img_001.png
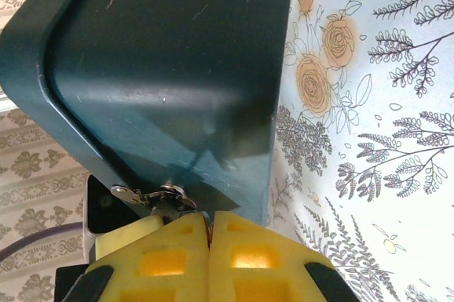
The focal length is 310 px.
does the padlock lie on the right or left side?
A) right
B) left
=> B) left
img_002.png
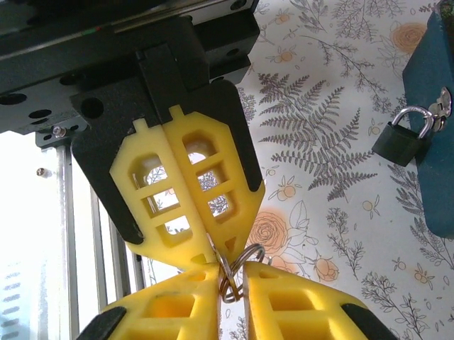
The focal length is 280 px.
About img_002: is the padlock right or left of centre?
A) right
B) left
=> A) right
